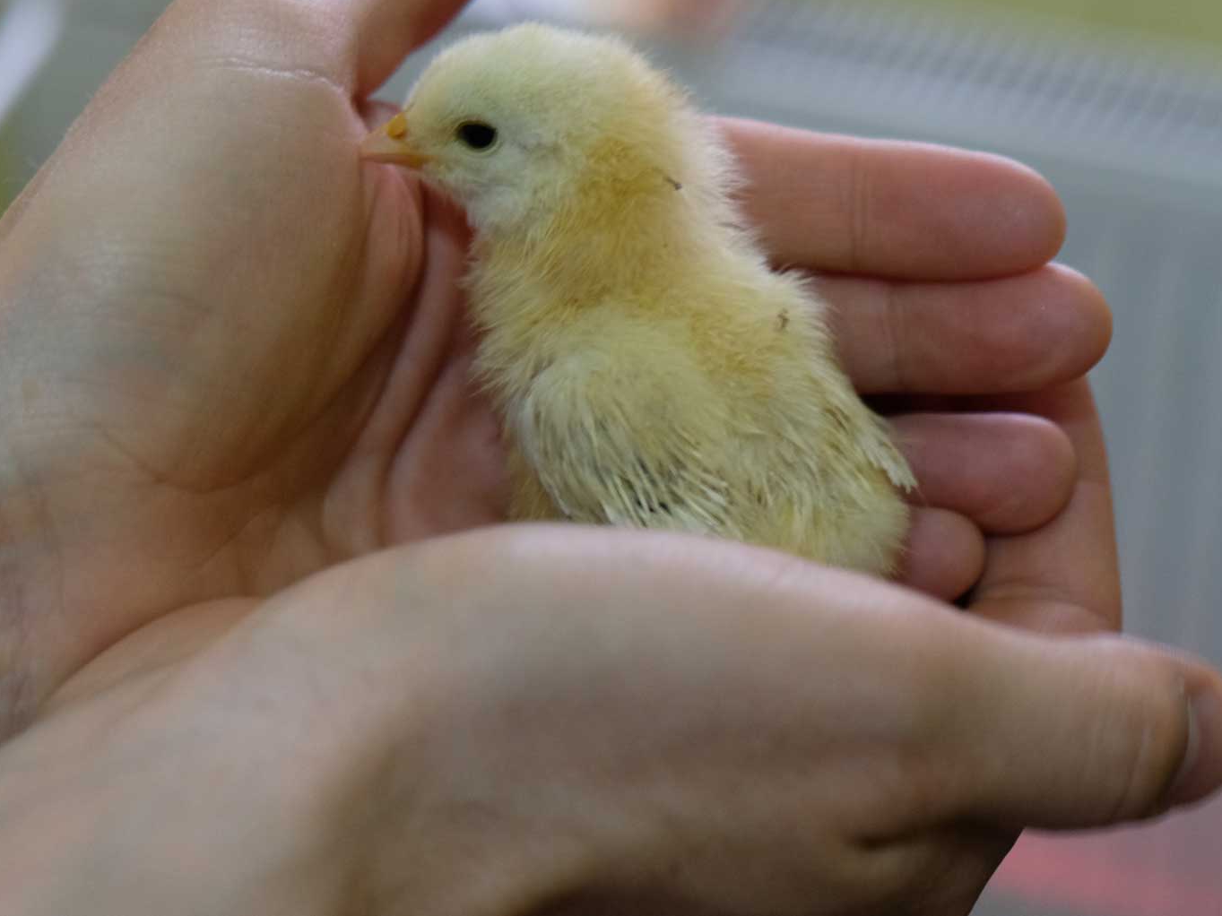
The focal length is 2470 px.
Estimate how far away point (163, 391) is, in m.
0.281
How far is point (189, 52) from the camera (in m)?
0.292
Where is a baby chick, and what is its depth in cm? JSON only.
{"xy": [642, 306], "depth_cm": 29.7}
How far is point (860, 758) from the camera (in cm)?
24.8
